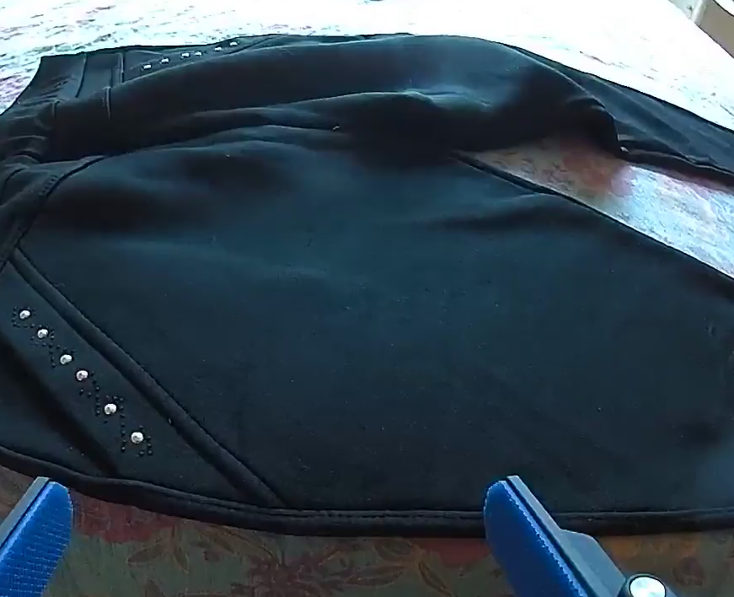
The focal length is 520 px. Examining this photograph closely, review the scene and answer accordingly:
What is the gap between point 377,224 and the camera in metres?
0.26

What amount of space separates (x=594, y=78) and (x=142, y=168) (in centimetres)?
47.1

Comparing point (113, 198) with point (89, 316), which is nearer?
point (89, 316)

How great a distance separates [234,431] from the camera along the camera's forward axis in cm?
17.9

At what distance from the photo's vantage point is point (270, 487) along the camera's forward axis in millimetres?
170

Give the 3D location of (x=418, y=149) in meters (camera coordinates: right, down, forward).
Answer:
(0.034, -0.093, 0.314)

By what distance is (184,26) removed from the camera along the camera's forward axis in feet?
1.39

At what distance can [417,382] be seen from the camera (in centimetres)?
20.6

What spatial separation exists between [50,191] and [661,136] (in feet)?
1.75

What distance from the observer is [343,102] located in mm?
317

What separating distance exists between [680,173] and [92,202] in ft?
1.55

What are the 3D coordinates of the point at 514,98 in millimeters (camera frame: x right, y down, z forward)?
(112, -146, 347)

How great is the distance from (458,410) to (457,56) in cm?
28.3

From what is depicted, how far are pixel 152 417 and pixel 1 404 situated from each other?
0.222ft

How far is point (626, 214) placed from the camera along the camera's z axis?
33.0 centimetres

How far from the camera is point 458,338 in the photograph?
0.23 meters

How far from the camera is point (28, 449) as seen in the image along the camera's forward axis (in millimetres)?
157

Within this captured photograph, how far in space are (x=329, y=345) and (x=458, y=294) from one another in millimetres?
70

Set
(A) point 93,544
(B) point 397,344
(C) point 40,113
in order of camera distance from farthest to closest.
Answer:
(C) point 40,113, (B) point 397,344, (A) point 93,544

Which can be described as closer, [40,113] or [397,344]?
[397,344]

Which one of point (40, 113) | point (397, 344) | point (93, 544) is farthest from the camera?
point (40, 113)

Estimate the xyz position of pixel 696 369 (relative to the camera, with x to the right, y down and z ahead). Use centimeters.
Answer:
(18.8, 3.5, 24.4)
